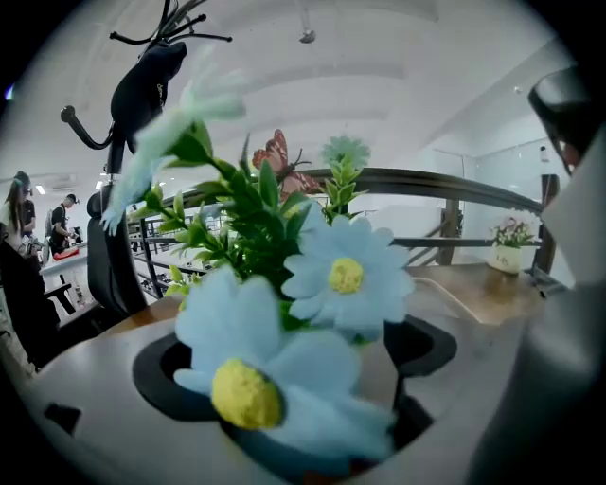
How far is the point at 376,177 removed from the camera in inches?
15.55

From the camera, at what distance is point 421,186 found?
375 millimetres

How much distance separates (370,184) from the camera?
16.00 inches
